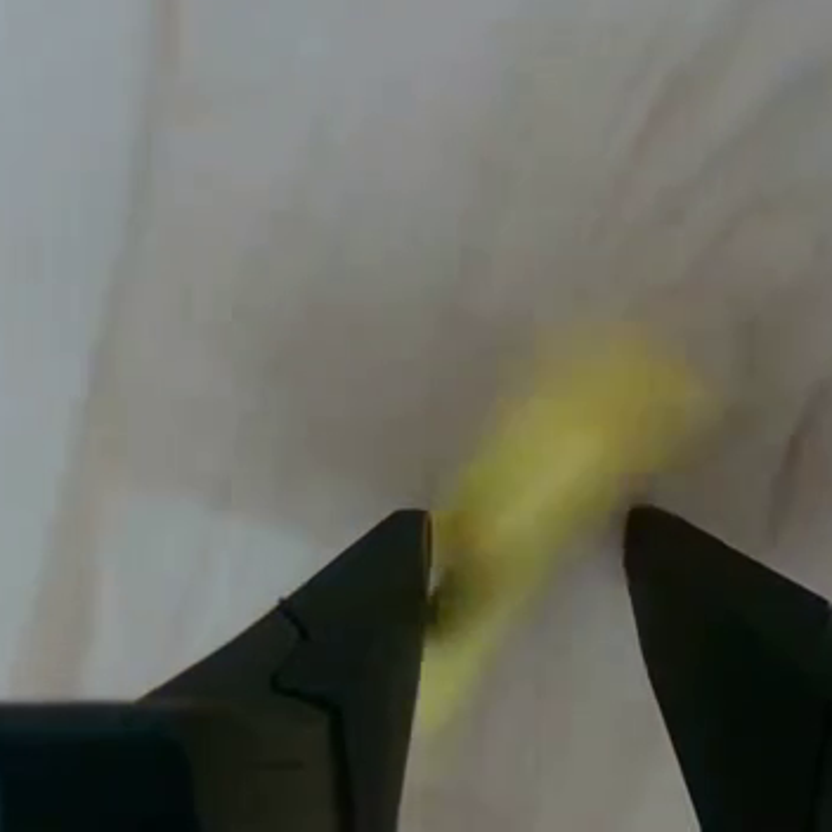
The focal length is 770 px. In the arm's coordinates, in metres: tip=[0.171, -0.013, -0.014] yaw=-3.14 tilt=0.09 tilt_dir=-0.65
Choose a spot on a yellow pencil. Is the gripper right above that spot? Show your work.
Yellow pencil: pixel (535, 464)
Going straight down, the gripper lands at: (535, 527)
Gap right in the picture ≈ 0.000 m
Gap up in the picture ≈ 0.010 m
Picture right, in the arm's axes = (cos(yaw), sin(yaw)) = (cos(-3.14), sin(-3.14)) = (-1.000, -0.002)
Picture up, in the arm's axes = (-sin(yaw), cos(yaw)) = (0.002, -1.000)
Move = gap right × picture right + gap up × picture up = 0.000 × (-1.000, -0.002) + 0.010 × (0.002, -1.000) = (0.000, -0.010) m
Goal = tip + move = (0.171, -0.013) + (0.000, -0.010) = (0.171, -0.023) m
Distance to move = √(0.000² + (-0.010)²) = 0.010 m
Lined up (within 0.02 m)? 0.010 < 0.02, so yes
